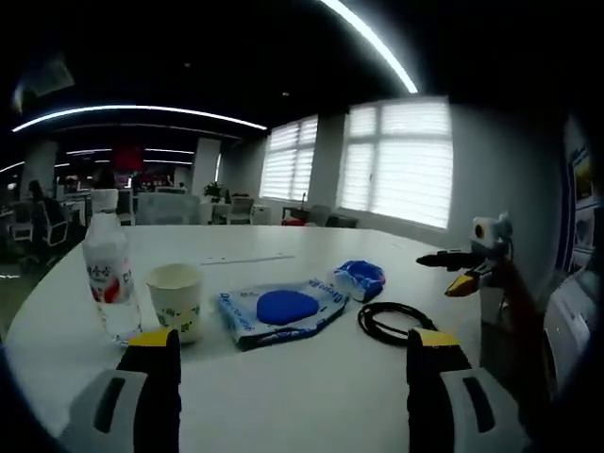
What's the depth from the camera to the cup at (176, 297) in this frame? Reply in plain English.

The scene depth at the cup at (176, 297) is 16.9 centimeters.

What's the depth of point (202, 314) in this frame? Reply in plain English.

The scene depth at point (202, 314) is 25.5 centimeters.

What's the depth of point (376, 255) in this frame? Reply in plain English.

The scene depth at point (376, 255) is 83.1 centimeters.

